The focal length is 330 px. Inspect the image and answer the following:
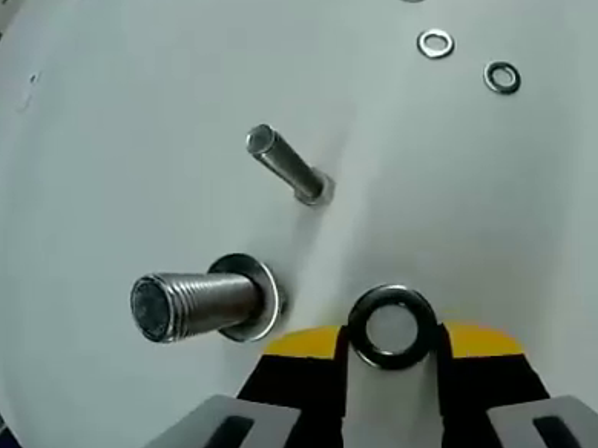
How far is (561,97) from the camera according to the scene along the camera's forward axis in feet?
0.370

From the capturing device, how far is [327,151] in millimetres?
145

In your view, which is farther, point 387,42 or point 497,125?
point 387,42

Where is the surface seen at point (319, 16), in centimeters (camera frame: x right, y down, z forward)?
(0.6, -11.7, 15.8)

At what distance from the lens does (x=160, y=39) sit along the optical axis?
0.195 metres

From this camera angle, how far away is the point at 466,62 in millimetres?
130

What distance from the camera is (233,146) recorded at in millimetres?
160

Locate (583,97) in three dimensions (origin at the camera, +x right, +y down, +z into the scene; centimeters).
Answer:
(14.3, -6.3, 10.8)

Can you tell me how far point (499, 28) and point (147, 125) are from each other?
0.215m

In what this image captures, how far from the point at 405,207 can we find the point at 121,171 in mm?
170

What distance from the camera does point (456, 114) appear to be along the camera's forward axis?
12.9cm

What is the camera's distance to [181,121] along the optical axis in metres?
0.173

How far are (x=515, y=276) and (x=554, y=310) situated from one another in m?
0.026

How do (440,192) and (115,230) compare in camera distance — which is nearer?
(440,192)

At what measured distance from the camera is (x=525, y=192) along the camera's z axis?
0.380 feet

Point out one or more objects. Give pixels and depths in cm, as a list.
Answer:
- washer (390,329): 12.8 cm
- white bench (523,210): 11.6 cm
- flat base flange (250,299): 12.5 cm
- large threaded stud (193,306): 9.0 cm

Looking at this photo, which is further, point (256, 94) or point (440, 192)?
point (256, 94)

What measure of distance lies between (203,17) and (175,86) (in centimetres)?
5.6
